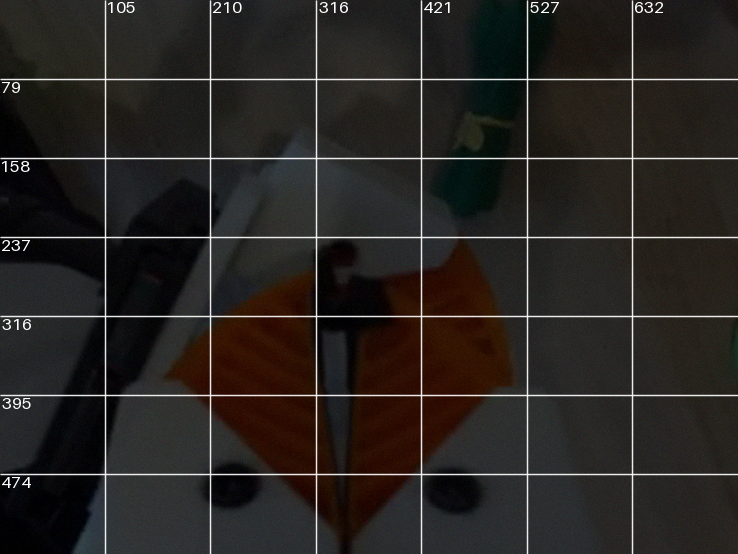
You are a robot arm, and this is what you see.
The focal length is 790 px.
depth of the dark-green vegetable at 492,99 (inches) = 13.9
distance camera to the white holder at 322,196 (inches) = 8.0
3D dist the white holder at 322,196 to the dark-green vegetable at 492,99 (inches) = 6.9
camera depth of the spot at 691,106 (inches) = 14.5
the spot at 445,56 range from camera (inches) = 14.4
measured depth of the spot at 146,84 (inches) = 14.9
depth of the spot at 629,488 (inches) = 17.0
